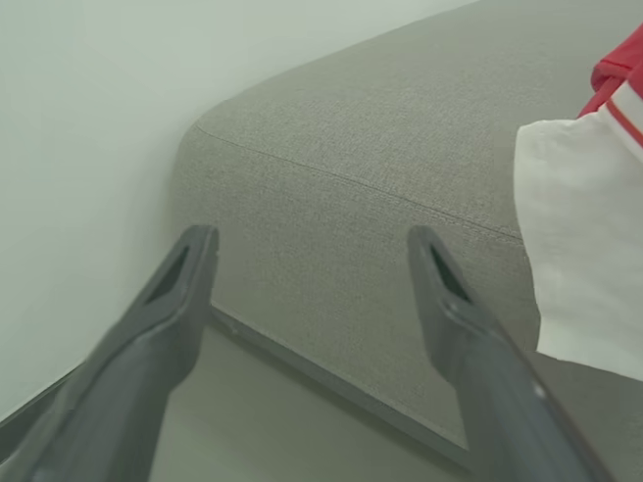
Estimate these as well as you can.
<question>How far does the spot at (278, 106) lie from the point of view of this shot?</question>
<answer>506 millimeters.</answer>
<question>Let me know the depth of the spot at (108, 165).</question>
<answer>539 millimeters.</answer>
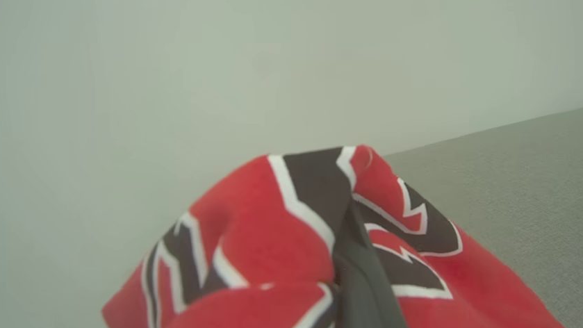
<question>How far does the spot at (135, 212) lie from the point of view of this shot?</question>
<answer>614 millimeters.</answer>
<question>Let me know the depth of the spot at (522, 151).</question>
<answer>511 millimeters.</answer>
